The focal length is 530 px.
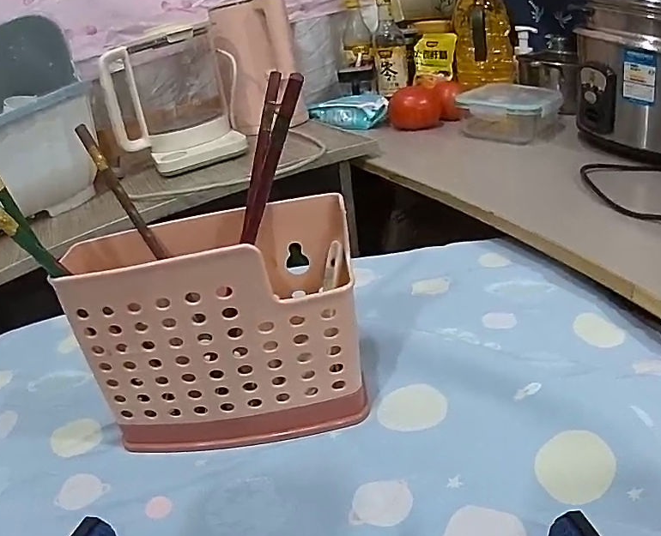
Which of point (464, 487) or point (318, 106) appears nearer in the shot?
point (464, 487)

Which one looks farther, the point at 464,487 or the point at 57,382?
the point at 57,382

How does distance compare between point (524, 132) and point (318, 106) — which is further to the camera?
point (318, 106)

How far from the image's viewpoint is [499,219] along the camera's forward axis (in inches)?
22.14

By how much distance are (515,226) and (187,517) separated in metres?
0.42

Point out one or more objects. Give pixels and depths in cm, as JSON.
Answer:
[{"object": "holder", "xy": [215, 352], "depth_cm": 32.0}]

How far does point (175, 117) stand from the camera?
0.79 meters

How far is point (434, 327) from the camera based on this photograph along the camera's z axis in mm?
443

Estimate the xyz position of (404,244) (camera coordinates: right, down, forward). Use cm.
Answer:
(13.3, -4.3, 95.8)

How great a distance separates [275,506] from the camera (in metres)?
0.30

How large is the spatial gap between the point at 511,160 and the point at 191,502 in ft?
2.03

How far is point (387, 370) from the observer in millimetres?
401

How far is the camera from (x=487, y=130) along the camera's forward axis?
0.81 metres

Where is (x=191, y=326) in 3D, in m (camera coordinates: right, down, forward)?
(-0.083, 0.033, 0.311)

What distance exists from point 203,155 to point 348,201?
23.6cm

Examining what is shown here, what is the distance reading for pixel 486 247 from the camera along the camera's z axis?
1.906 feet

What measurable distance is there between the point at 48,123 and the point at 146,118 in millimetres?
184

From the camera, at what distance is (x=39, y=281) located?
665 mm
